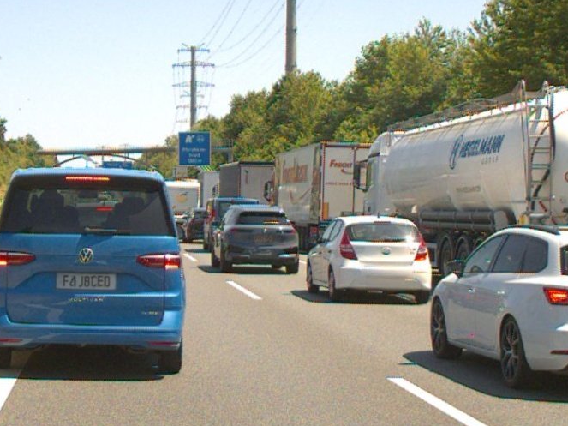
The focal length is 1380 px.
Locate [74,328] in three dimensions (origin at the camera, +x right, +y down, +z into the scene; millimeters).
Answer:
(-1867, 995, 12294)

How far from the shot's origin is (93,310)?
12.4 metres

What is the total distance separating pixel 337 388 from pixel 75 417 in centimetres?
295

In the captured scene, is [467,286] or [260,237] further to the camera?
[260,237]

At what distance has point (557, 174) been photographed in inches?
1011

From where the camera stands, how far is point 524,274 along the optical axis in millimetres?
13089

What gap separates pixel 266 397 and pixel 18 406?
7.24 ft

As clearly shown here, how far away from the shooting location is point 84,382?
12247mm

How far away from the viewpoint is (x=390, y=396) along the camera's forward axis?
1195 cm

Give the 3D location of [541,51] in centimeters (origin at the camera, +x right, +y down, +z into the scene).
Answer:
(1103, -672, 6189)

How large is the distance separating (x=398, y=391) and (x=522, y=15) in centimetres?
5918

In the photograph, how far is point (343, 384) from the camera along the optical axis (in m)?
12.7

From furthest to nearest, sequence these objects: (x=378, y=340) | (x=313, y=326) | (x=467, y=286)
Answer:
(x=313, y=326), (x=378, y=340), (x=467, y=286)

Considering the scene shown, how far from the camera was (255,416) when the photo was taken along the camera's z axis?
1053 cm

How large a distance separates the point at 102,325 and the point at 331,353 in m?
3.96

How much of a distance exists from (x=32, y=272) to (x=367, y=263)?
12.7m

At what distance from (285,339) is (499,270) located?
13.1ft

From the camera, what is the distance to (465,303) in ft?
47.8

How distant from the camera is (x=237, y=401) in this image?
1128cm

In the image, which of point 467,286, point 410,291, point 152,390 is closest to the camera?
point 152,390

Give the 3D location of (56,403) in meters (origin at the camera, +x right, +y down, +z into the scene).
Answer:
(-1.81, 1.45, 10.93)

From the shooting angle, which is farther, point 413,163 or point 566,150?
point 413,163

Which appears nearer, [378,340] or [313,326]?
[378,340]
